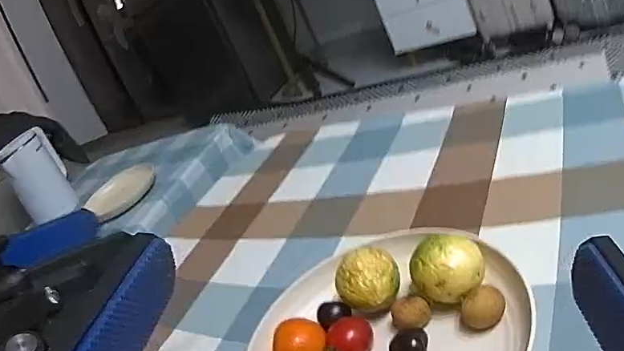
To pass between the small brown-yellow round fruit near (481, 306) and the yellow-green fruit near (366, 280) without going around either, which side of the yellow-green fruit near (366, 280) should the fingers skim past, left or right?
right
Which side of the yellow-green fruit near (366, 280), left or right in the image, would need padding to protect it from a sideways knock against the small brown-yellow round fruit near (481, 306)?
right
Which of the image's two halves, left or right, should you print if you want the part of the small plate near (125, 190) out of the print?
right
